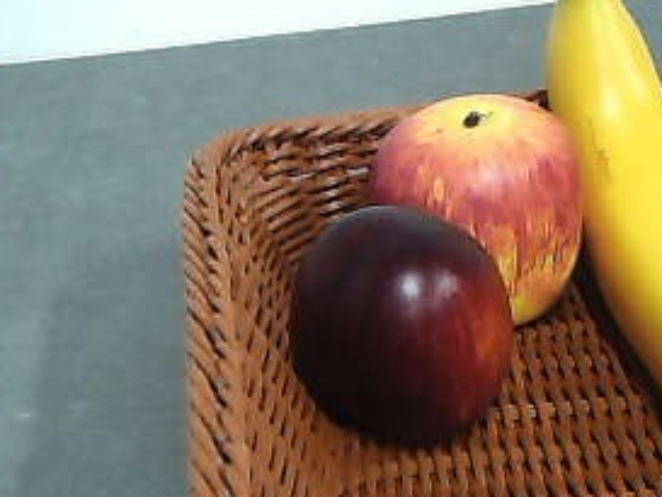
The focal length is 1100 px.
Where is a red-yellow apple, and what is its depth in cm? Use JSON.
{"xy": [488, 163], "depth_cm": 33.2}
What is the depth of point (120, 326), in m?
0.41
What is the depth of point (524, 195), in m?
0.33
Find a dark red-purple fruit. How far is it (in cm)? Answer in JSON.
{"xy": [401, 316], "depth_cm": 29.3}
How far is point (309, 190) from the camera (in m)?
0.40
